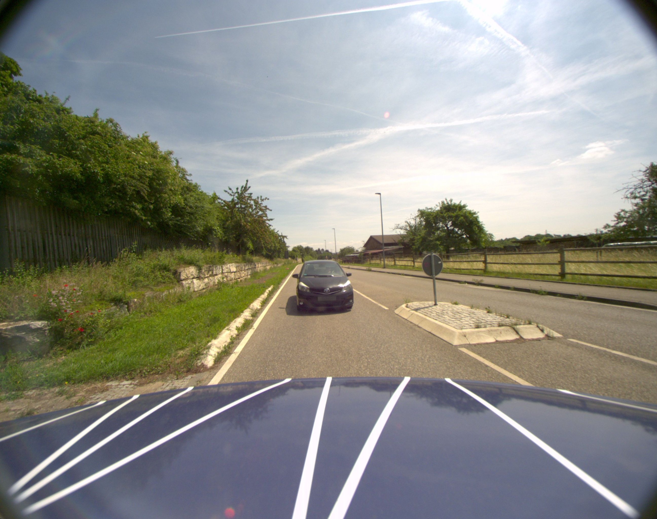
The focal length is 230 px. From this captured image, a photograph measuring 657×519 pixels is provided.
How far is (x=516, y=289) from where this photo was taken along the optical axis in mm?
9440

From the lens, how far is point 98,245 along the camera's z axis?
7346 mm

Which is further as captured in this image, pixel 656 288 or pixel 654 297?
pixel 656 288

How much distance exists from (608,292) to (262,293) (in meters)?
12.6

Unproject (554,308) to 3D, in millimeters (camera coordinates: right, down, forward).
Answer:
(6613, 1370, 6773)

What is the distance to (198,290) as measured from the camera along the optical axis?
31.5 ft

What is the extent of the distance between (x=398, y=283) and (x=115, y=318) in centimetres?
1244

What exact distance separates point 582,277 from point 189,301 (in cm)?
1510

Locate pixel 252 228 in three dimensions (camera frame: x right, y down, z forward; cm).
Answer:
(-691, -299, 2063)

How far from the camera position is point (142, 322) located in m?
5.65

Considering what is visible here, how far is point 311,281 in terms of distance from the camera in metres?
6.96

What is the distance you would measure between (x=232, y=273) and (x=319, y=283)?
9608 millimetres

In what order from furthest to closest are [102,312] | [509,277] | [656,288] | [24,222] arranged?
[509,277]
[656,288]
[24,222]
[102,312]

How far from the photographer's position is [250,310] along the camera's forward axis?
721cm

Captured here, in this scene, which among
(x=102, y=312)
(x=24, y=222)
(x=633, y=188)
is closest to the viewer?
(x=102, y=312)

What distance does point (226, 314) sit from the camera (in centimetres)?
655

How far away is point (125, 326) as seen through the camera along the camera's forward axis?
186 inches

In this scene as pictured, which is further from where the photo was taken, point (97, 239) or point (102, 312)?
point (97, 239)

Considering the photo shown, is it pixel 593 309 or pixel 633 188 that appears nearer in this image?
pixel 593 309

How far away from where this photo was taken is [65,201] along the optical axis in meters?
5.67

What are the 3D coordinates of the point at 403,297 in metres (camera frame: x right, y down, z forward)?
(3.03, 1.44, 9.50)

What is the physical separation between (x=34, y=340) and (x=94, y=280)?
3423mm

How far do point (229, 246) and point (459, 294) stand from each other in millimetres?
18813
